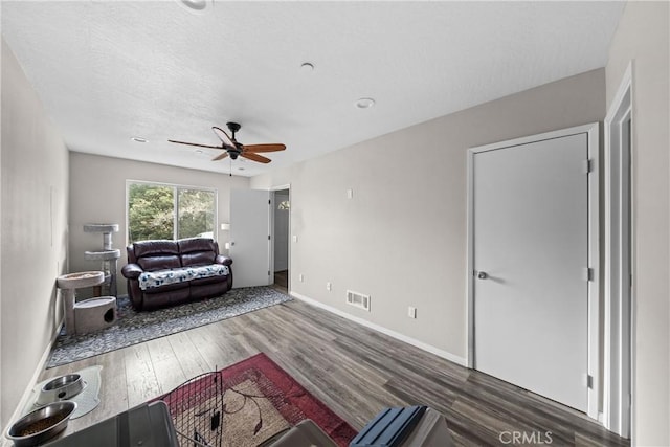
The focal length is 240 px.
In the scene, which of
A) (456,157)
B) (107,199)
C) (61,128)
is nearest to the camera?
(456,157)

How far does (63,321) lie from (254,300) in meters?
2.41

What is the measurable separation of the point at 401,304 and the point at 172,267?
4.10 m

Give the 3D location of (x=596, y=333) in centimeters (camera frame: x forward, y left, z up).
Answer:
(174, -186, -78)

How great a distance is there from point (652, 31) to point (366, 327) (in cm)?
326

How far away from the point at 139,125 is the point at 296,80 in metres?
2.22

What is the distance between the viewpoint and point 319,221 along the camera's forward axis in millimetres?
4066

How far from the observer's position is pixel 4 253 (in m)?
1.60

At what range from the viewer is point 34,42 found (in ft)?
5.12

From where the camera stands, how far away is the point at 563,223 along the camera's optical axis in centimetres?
189

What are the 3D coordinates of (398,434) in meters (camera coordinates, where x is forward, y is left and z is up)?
(0.63, -0.16, -0.55)

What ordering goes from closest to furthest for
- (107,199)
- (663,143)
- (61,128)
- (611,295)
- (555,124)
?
(663,143) < (611,295) < (555,124) < (61,128) < (107,199)

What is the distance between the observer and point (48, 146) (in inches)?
104

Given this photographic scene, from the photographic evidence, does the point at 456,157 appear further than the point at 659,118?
Yes

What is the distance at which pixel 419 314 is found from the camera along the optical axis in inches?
108

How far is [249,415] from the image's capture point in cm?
181

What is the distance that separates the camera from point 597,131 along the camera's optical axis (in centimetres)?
175

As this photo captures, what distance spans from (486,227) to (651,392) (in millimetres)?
1441

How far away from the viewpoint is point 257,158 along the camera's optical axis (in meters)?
3.03

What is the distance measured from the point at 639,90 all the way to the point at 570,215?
0.99 m

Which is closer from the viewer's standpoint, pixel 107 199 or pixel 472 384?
pixel 472 384

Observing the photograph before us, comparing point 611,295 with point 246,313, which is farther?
point 246,313

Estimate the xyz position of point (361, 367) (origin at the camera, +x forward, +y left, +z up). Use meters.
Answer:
(2.38, -0.26, -1.40)
